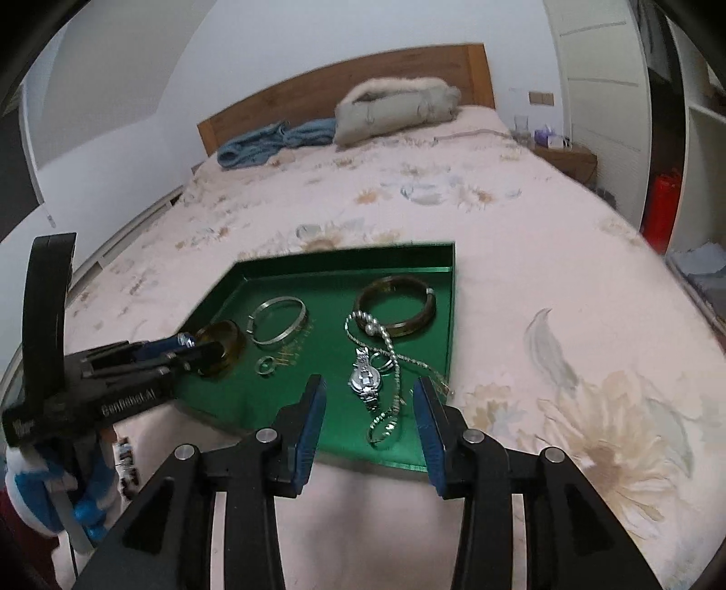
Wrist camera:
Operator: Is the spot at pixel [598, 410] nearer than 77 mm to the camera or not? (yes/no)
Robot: No
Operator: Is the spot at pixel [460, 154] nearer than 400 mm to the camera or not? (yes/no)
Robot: No
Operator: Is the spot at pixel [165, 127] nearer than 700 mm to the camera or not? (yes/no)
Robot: No
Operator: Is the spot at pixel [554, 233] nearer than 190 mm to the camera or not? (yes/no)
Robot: No
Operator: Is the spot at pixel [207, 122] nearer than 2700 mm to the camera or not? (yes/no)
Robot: Yes
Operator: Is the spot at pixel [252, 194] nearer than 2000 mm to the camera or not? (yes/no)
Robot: Yes
